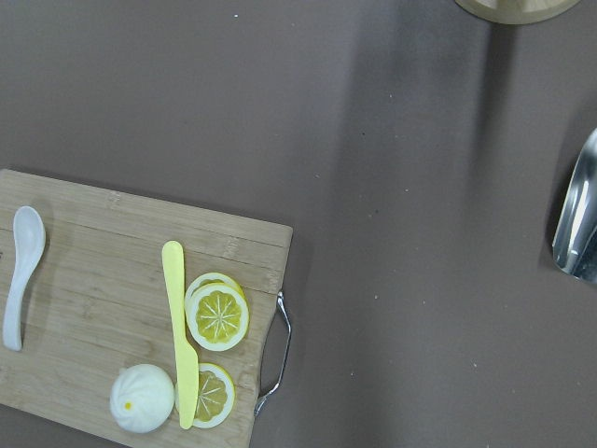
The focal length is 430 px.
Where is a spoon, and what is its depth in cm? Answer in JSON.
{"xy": [28, 229], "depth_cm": 43.9}
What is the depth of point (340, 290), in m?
0.405
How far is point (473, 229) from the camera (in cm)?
38.9
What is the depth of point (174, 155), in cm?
44.7
